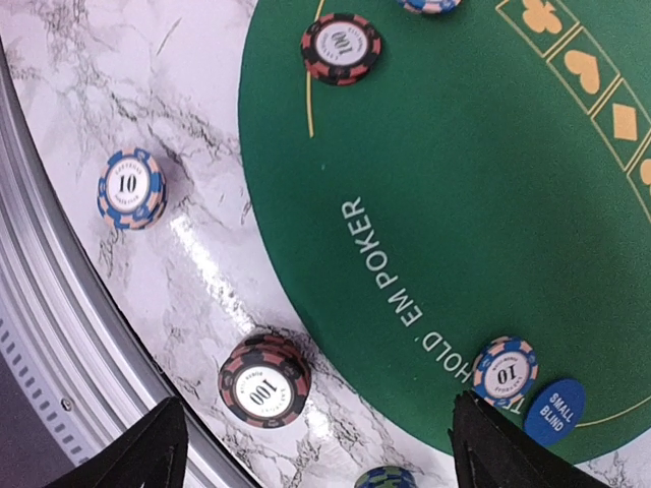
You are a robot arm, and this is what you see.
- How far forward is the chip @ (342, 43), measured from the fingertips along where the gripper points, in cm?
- 12.7 cm
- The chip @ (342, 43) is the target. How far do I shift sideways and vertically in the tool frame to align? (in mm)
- Right: 12 mm / up: 109 mm
